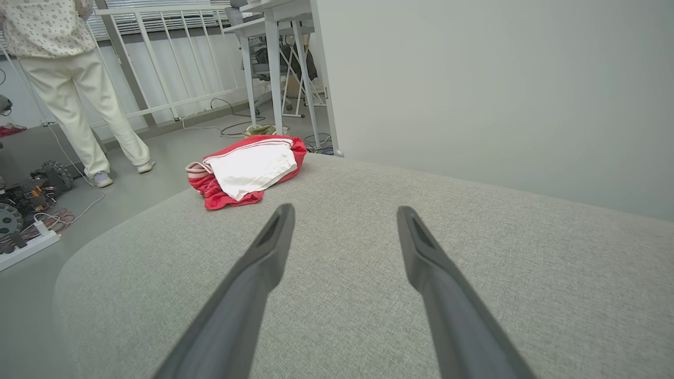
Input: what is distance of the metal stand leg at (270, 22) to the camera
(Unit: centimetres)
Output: The estimated depth of the metal stand leg at (270, 22) from the camera is 104.0 cm.
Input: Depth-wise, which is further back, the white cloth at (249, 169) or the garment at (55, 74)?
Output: Of the white cloth at (249, 169) and the garment at (55, 74), the one sitting further away is the garment.
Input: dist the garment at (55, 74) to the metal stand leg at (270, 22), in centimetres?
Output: Straight-line distance, the garment at (55, 74) to the metal stand leg at (270, 22): 119.0 cm.
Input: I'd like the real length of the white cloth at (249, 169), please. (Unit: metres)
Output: Measured end to end, the white cloth at (249, 169) is approximately 0.132 m.
